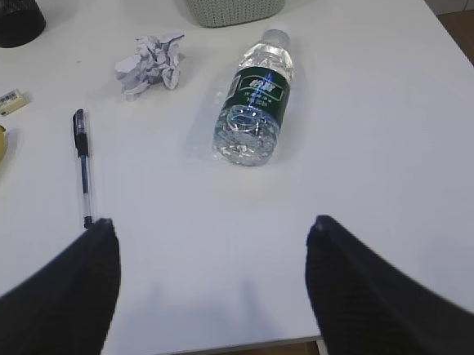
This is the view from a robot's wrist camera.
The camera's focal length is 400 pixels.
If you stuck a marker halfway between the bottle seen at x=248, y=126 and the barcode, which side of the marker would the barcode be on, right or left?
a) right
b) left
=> b) left
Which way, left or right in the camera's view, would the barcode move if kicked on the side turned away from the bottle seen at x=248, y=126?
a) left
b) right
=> b) right
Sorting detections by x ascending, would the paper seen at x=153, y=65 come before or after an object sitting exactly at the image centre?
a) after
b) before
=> b) before
